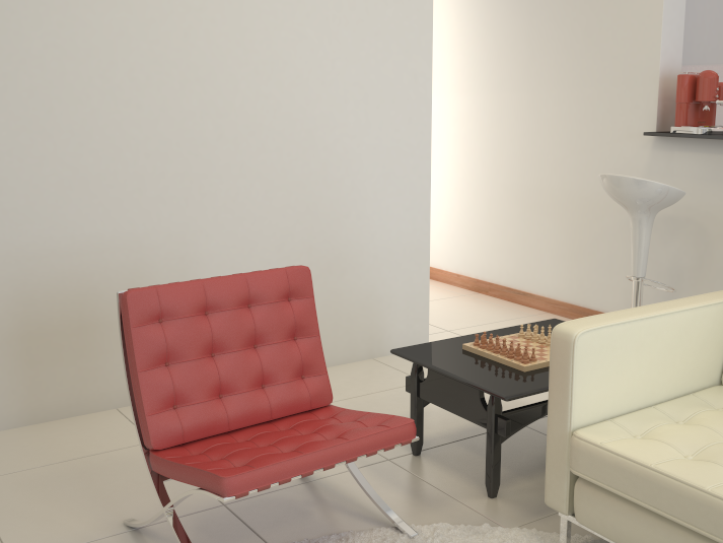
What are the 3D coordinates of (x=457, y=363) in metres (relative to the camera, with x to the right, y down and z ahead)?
(0.36, 0.35, 3.37)

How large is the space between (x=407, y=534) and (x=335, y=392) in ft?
4.84

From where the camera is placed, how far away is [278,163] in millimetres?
4380

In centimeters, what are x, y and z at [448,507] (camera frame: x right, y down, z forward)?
(30, 82, 313)

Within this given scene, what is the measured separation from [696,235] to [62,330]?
329cm

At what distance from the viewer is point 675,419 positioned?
277 centimetres

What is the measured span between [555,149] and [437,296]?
136 cm

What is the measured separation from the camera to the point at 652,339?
280cm

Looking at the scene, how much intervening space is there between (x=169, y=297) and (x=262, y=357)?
1.27 ft

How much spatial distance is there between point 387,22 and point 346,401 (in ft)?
6.32

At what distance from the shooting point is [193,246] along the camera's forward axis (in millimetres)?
4211

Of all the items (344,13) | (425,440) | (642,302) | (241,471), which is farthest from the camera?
(642,302)

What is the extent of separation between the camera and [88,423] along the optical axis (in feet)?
13.0

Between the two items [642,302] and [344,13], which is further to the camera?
[642,302]

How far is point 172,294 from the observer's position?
2.89 metres

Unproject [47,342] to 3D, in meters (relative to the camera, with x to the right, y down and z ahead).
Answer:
(-1.35, 0.31, 3.92)

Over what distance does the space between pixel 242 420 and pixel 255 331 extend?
0.30 m

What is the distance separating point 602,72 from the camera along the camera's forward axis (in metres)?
5.28

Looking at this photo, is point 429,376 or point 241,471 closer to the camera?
point 241,471

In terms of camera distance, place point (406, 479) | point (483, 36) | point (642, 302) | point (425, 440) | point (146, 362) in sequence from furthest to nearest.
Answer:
1. point (483, 36)
2. point (642, 302)
3. point (425, 440)
4. point (406, 479)
5. point (146, 362)

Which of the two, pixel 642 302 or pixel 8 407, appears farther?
pixel 642 302

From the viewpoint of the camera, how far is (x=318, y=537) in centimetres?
293

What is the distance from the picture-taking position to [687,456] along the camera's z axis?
8.18 feet
